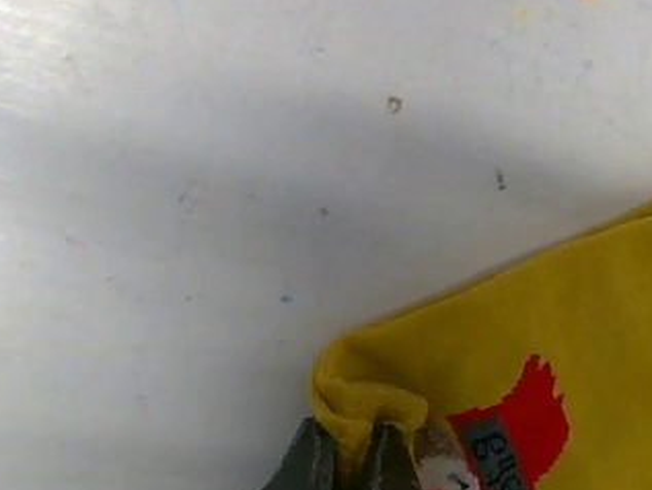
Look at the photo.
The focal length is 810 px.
> How far would I have to move to get from point (564, 484) to point (389, 388) in a straight line? Answer in mm. A rough figure will do. Tell me briefly.
Straight line: 48mm.
> Work out how far point (564, 484) is from the camera's viewpoint. Answer in mm. A rough figure will do. Tell me briefly.
Close to 166mm.
> Give the depth of point (321, 361) relative to the camera. Answer in mm. A rough figure will do. Answer in a sentence.
I'd say 150mm.
> Camera distance of point (389, 388)? Answer in mm. A rough figure will do. Answer in a sentence.
The depth is 152mm.
> How far does point (171, 377) lie from the point of view of this shot? Answer in mm. A rough figure will do. Answer in a sentence.
I'd estimate 147mm.
> What's the spatial distance between point (371, 120) and point (636, 155)? Answer in mm. A rough figure will do. Answer in a sentence.
They're about 58mm apart.
> Is it point (636, 155) or point (165, 46) that's farther from the camera? Answer in a sentence.
Point (636, 155) is farther.
> From this vantage point, how far off is point (371, 120)? Answer in mm. A rough figure will do. Tell me briefly.
148mm or so.
